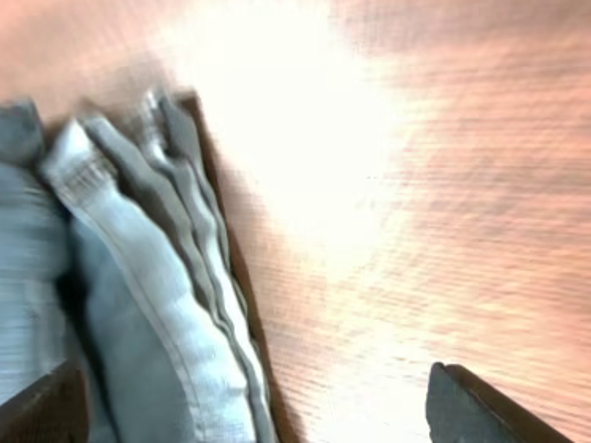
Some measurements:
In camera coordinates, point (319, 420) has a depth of 188 millimetres.
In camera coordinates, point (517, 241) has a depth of 138 millimetres.
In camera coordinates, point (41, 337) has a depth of 191 millimetres.
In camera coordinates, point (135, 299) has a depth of 199 millimetres.
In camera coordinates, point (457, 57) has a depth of 139 millimetres.
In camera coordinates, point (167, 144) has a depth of 199 millimetres.
